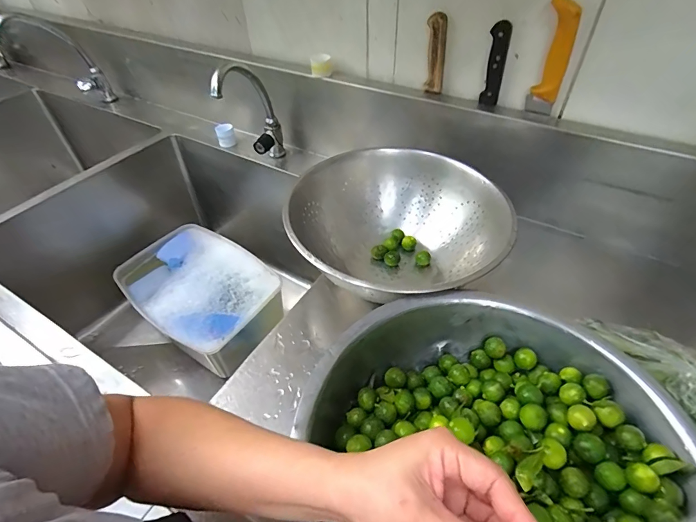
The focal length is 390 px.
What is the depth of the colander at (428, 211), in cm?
61.4
